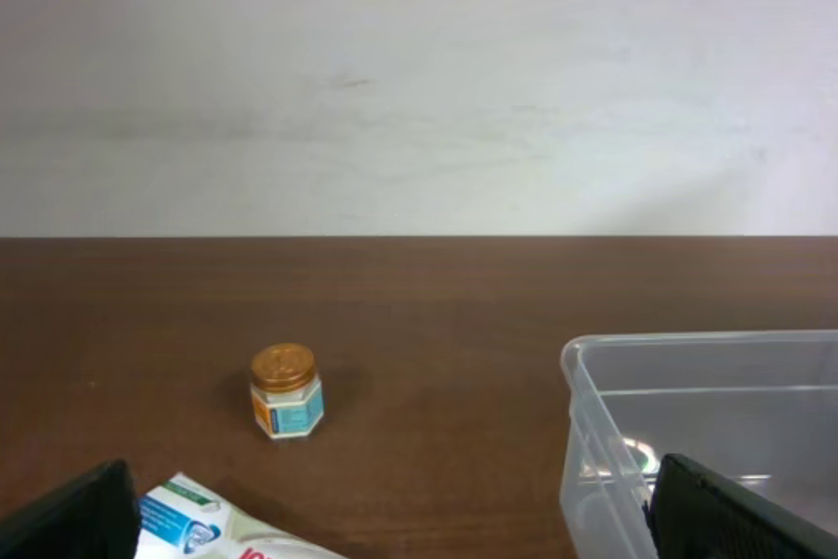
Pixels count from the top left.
what's the side-to-side gap from the fingers to the container at column 790, row 406
a. 21.3 centimetres to the left
b. 21.3 centimetres to the right
b
what's the side-to-side gap from the fingers to the jar
a. 6.8 centimetres to the left
b. 6.8 centimetres to the right
a
what's the side-to-side gap from the fingers to the white toothpaste box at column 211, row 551
a. 8.3 centimetres to the left
b. 8.3 centimetres to the right
a
